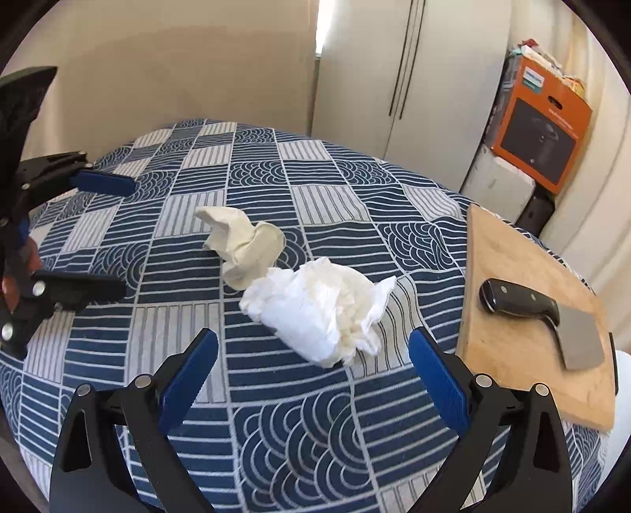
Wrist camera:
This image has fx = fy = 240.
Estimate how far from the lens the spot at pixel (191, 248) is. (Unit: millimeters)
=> 198 mm
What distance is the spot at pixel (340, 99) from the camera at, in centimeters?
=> 116.8 cm
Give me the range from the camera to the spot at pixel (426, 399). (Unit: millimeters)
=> 129 mm
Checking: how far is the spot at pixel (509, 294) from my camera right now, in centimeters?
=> 14.6 cm
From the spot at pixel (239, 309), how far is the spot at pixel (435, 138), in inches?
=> 54.1 in
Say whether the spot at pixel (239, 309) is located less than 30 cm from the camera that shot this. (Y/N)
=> Y
